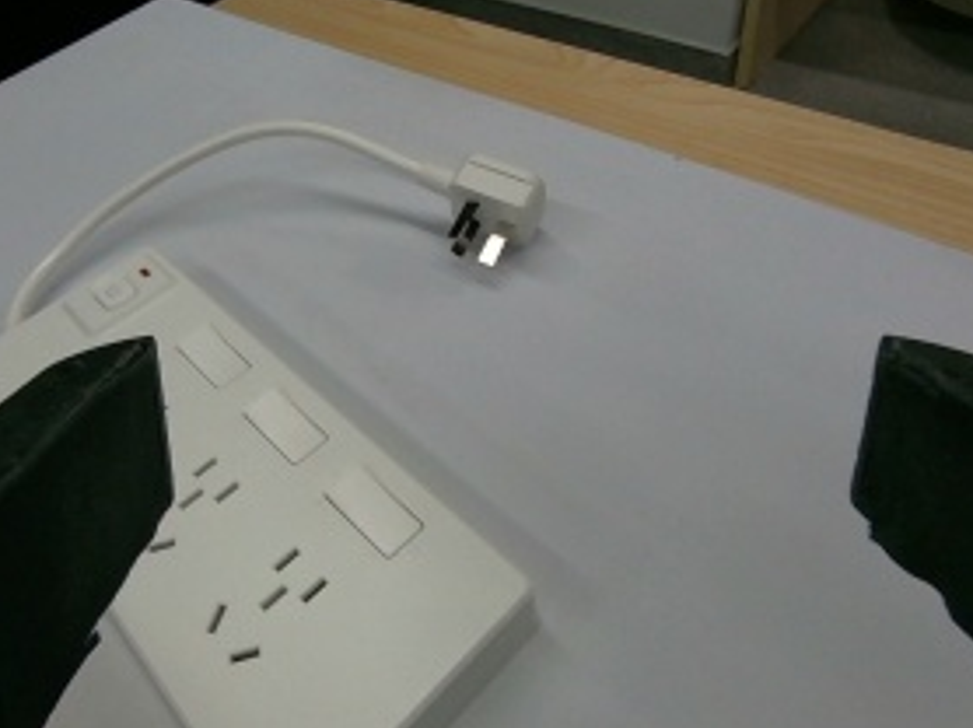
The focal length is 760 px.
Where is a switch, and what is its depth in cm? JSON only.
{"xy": [358, 498], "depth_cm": 22.1}
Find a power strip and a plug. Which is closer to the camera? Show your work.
Power strip: at (323, 610), depth ≈ 19.9 cm
Plug: at (498, 194), depth ≈ 29.6 cm
Compare the depths: 19.9 < 29.6
Closer to the camera: power strip
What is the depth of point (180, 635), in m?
0.200
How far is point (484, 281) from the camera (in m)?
0.312
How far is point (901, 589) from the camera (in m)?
0.208
